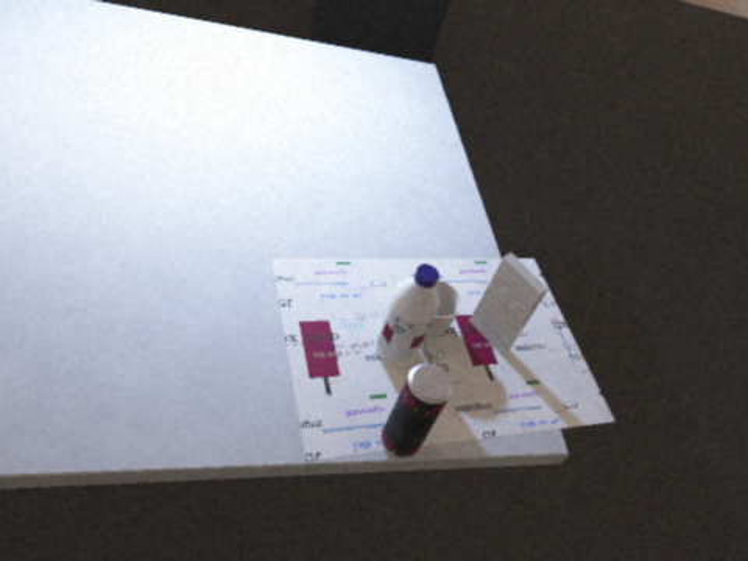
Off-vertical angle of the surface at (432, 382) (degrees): 90°
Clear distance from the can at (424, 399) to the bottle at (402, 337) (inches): 3.4 in
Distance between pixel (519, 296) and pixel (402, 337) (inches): 6.9 in
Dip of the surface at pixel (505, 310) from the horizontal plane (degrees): 90°
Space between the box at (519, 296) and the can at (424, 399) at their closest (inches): 7.7 in
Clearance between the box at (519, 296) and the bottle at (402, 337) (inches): 4.3 in
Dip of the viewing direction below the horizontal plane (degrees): 46°
